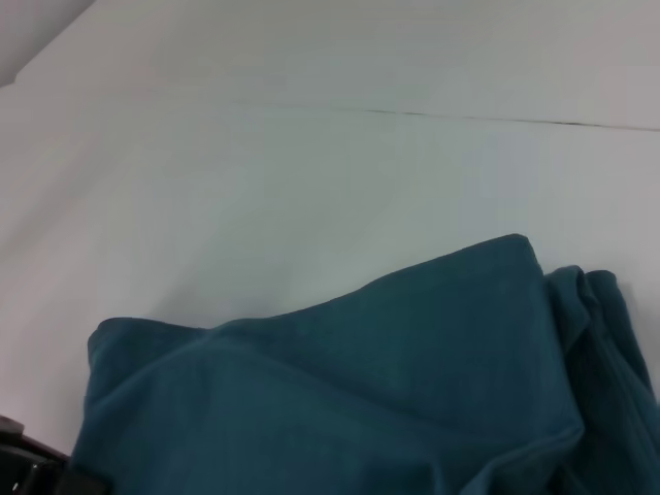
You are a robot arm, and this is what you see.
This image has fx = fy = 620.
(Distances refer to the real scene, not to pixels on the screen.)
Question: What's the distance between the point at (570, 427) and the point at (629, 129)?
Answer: 0.192 m

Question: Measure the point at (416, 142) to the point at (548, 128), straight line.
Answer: 0.086 m

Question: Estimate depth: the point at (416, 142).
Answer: 0.430 m

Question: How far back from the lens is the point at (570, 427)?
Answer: 0.268 m

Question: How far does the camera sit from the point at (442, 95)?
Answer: 0.453 m

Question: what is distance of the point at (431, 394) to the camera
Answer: 0.298 m

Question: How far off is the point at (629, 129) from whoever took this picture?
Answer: 0.369 m

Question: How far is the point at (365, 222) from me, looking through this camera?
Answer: 0.398 m

